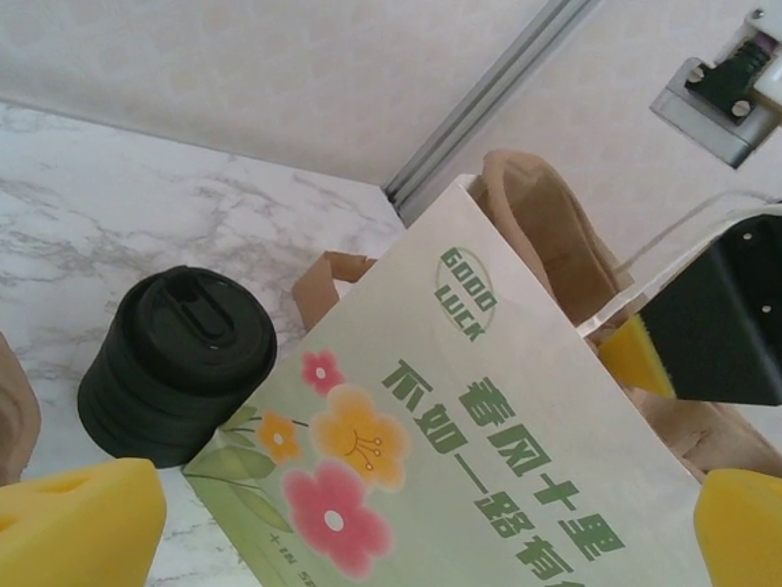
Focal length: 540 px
Input: Tell me which way, left or right, the TCP should go for the flowered paper bag at pixel (468, 478). Answer in a sentence.
Output: With the gripper as reference, the flowered paper bag at pixel (468, 478) sits to the right.
Input: How far past the fingertips, in the pointing direction, is the flowered paper bag at pixel (468, 478)? A rough figure will do. Answer in a sentence.
Output: Along the tool axis, the flowered paper bag at pixel (468, 478) sits beyond the tool tip by 4 in.
